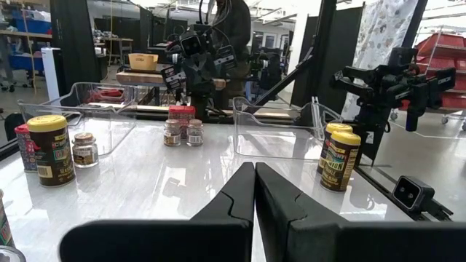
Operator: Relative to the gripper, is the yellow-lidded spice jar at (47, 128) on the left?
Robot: Yes
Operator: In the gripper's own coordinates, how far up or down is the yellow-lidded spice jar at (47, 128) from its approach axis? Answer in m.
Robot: Go 0.058 m down.
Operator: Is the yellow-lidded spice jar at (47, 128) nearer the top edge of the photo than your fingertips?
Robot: Yes.
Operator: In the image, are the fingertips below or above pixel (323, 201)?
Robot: In the image, the fingertips are above pixel (323, 201).
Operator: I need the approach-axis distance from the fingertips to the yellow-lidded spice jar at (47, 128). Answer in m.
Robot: Close to 0.234 m.
